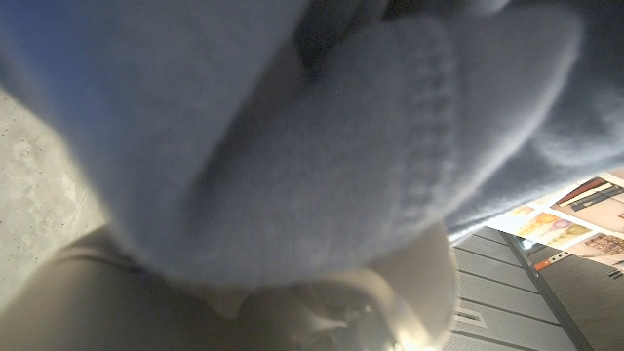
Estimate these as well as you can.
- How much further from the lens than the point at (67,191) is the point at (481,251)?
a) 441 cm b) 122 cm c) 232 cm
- b) 122 cm
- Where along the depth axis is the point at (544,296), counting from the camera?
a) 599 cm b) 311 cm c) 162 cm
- c) 162 cm
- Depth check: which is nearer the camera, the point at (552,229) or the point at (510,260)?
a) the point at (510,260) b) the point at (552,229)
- b) the point at (552,229)
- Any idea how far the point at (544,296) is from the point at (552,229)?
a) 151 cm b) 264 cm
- a) 151 cm
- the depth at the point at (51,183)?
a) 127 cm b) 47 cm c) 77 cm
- b) 47 cm
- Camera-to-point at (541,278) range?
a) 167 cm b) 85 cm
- a) 167 cm
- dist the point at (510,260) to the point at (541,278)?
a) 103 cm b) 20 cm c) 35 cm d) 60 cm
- b) 20 cm
